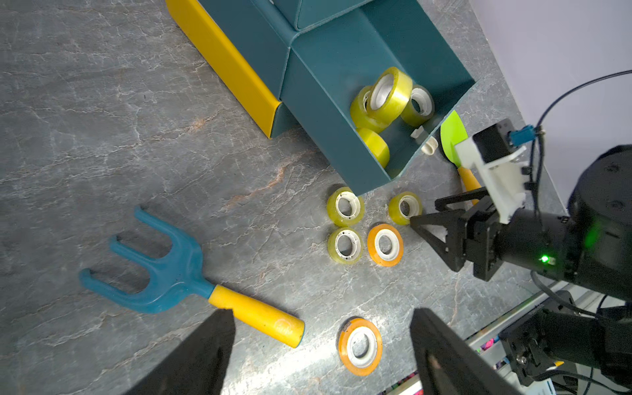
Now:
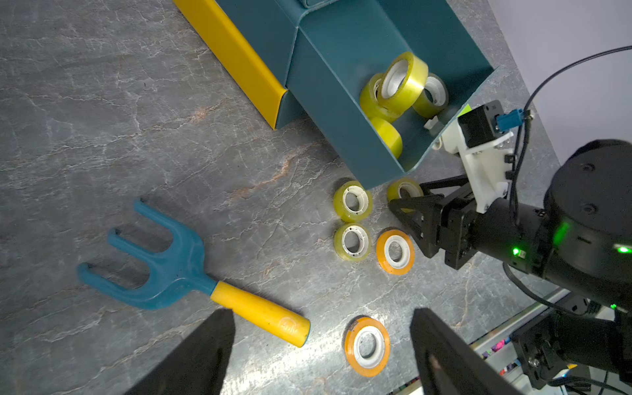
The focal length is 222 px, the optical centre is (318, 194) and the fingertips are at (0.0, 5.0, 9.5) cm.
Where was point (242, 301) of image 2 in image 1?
[239, 304]
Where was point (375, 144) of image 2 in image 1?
[363, 154]
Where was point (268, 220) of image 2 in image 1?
[264, 226]
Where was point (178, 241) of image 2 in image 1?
[177, 247]
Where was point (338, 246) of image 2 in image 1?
[331, 250]
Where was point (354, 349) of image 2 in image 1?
[347, 349]
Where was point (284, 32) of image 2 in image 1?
[278, 51]
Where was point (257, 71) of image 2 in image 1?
[253, 84]
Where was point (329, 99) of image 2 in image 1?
[319, 112]
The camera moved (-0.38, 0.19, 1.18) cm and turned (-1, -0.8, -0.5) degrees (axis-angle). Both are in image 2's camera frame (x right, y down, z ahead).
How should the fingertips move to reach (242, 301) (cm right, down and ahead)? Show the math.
Match in image 1: (239, 304)
Lens distortion: small
Without the rotation = (239, 304) rotated by (1, 0.8, 0.5) degrees = (242, 298)
Shift in y = 298 - 301 = -3 px, too small to triangulate
Depth ≈ 21.3 cm
Right of the camera ≈ -7.3 cm
Down from the camera ≈ 9.6 cm
Offset = (right, down, depth) - fingertips = (-7.3, 9.6, 21.3) - (0.0, 5.0, 9.5) = (-7.3, 4.6, 11.8) cm
Would the fingertips close on that exact spot? no
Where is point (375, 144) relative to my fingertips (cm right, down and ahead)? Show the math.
Match in image 1: (363, 154)
Lens distortion: small
Without the rotation = (363, 154) rotated by (1, 0.8, 0.5) degrees = (367, 150)
Shift in x = 367 - 375 = -8 px, too small to triangulate
Depth ≈ 17.1 cm
Right of the camera ≈ 4.4 cm
Down from the camera ≈ -3.6 cm
Offset = (right, down, depth) - fingertips = (4.4, -3.6, 17.1) - (0.0, 5.0, 9.5) = (4.4, -8.6, 7.6) cm
Would the fingertips close on that exact spot? no
